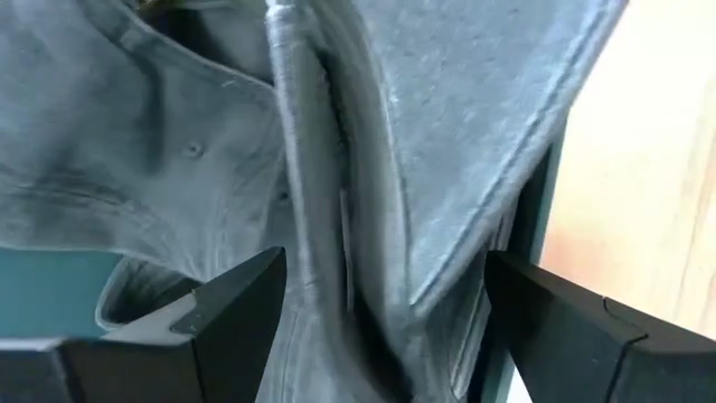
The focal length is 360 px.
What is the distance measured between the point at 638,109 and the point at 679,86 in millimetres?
17

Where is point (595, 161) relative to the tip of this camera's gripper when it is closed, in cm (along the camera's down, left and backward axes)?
(-3.8, -9.6, -5.3)

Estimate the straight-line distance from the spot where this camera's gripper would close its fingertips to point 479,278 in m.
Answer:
0.03

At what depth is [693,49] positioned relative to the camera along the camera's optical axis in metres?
0.15

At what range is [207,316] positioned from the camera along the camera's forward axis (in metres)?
0.06

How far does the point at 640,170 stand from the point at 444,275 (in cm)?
13.4

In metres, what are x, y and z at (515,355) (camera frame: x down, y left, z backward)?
(0.039, -0.040, -0.093)

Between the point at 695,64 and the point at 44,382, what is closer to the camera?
the point at 44,382

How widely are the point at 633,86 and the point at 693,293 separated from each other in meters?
0.09

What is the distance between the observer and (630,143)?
0.16 meters

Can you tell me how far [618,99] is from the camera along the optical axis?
6.28 inches

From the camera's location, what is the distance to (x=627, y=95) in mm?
158

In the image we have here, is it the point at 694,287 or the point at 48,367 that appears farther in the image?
the point at 694,287

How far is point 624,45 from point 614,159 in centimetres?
5.1

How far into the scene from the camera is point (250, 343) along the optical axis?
0.08 meters

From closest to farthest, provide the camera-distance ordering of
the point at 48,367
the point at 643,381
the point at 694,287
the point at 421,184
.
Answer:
the point at 48,367 < the point at 643,381 < the point at 421,184 < the point at 694,287

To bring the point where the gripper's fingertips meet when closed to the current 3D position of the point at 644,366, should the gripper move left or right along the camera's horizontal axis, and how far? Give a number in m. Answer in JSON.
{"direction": "right", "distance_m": 0.035}

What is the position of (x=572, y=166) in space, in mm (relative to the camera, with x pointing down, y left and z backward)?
(-18, -97, -165)

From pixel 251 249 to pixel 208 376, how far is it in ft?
0.29

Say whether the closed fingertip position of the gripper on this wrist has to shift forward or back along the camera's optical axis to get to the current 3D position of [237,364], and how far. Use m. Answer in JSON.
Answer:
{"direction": "back", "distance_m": 0.037}

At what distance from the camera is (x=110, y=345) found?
0.128 ft

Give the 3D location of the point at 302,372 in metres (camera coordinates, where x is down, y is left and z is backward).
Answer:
(0.078, 0.027, -0.169)

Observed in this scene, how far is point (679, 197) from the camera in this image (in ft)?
0.50

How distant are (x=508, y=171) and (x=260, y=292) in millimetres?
59

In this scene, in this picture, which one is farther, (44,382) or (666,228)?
(666,228)

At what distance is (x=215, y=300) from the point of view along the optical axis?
0.07 meters

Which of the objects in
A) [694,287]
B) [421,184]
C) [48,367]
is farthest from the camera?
[694,287]
